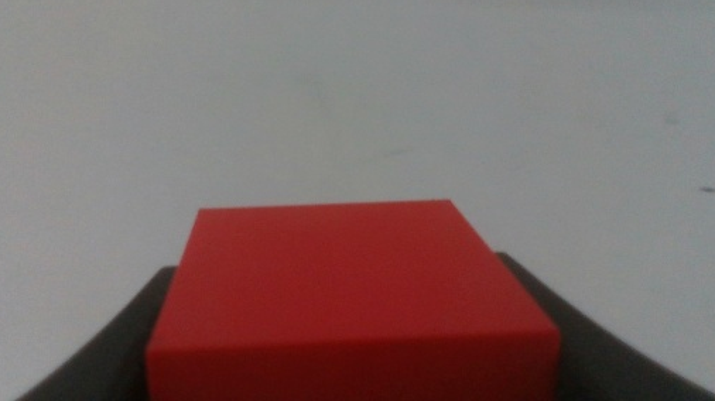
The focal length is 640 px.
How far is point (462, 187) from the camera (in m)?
0.234
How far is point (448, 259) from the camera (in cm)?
10.8
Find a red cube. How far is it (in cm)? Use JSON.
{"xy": [348, 301], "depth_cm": 8.4}
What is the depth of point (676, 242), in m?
0.243
